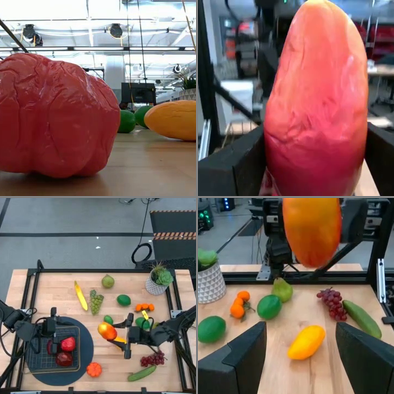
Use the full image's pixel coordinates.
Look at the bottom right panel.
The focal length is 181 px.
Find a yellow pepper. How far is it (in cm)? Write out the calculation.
Pixel: (306, 341)
Endpoints: (295, 360), (318, 326)
Apparent span = √((318 − 295)² + (360 − 326)²) = 41 px
Real span ≈ 10.4 cm
Depth = focal length × real span ÷ apparent span = 181 × 10.4 ÷ 41 = 45.9 cm
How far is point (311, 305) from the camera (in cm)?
59.9
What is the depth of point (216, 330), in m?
0.474
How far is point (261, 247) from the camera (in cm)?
335.7
